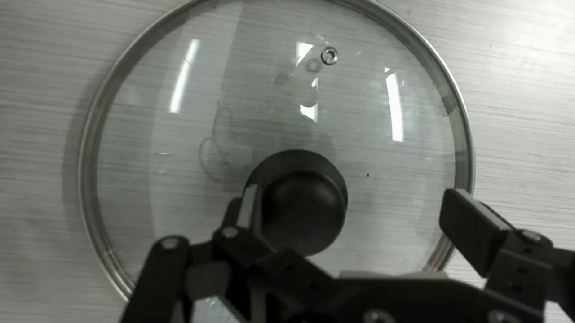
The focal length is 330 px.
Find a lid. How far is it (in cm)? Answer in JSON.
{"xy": [254, 79], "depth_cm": 20.2}
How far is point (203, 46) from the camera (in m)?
0.196
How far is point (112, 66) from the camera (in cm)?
19.1
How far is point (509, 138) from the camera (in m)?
0.227
